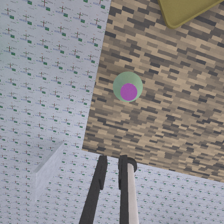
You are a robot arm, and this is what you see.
Question: Please report the distance between the lens and the bottle at x=128, y=88. I need it in mm. Return JSON.
Answer: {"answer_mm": 192}

Question: Please report the distance between the lens and point x=163, y=123. I need it in mm. Return JSON.
Answer: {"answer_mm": 439}

Question: Please report the distance between the lens and point x=203, y=158. I need it in mm. Return JSON.
Answer: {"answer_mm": 475}

